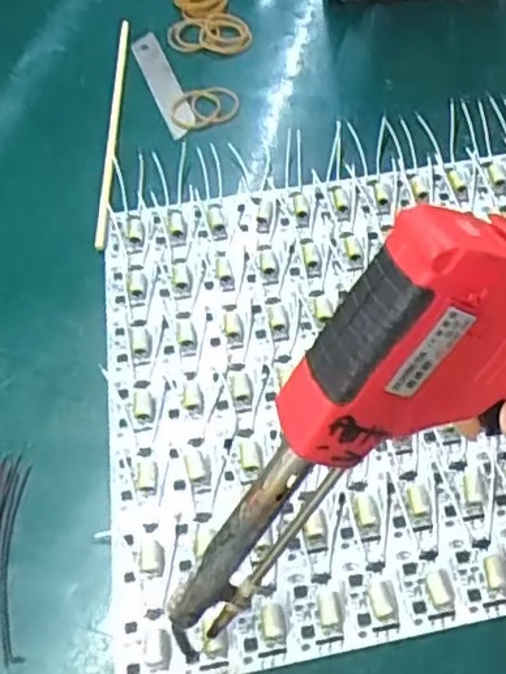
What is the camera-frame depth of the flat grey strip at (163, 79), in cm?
48.2
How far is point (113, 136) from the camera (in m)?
0.45
